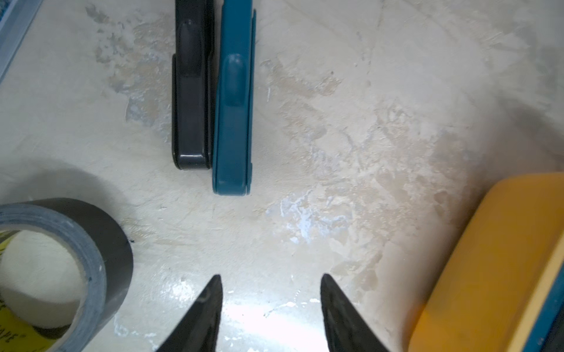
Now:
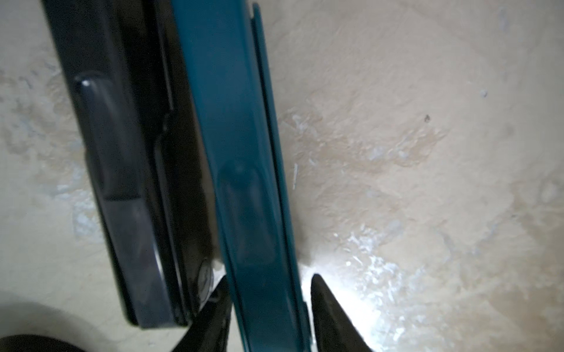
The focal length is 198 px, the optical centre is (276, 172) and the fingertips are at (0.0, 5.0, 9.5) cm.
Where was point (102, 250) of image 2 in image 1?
[143, 131]
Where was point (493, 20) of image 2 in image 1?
[354, 35]
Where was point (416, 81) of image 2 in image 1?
[325, 55]
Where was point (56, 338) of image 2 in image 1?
[85, 201]
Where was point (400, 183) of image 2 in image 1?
[322, 104]
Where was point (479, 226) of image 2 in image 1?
[363, 131]
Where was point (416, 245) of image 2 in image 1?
[334, 140]
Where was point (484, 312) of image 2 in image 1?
[374, 186]
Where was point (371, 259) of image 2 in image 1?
[310, 147]
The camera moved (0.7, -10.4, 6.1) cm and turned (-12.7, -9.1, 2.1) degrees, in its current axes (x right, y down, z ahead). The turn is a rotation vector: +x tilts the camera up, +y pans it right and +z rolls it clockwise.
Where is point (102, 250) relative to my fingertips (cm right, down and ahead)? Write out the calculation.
Match in image 1: (143, 131)
Lens distortion: small
Without the rotation = (143, 131) rotated by (12.7, 9.1, -2.1) degrees = (175, 93)
Parallax in y = 93 - 250 = -157 px
Pixels from centre = 93 - 172 = -79 px
Depth = (focal length * move down - pixels from centre * move ahead) / parallax = (198 * (-10.4) - (-79) * 6.1) / (-157) = (-2059.2 - (-481.9)) / (-157) = -1577.3 / (-157) = 10.0 cm
Right of the camera ~ -8.8 cm
Down from the camera ~ 3.8 cm
Offset = (right, down, depth) - fingertips = (-8.8, 3.8, 10.0) - (0.0, 5.0, 9.5) = (-8.8, -1.2, 0.5) cm
Between the fingers? no
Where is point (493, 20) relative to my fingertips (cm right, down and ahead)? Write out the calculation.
Match in image 1: (354, 35)
Lens distortion: small, but non-square pixels can throw off triangulation
Estimated depth ~ 8.1 cm
Right of the camera ~ 9.0 cm
Down from the camera ~ -5.8 cm
Offset = (right, down, depth) - fingertips = (9.0, -5.8, 8.1) - (0.0, 5.0, 9.5) = (9.0, -10.8, -1.4) cm
Between the fingers? no
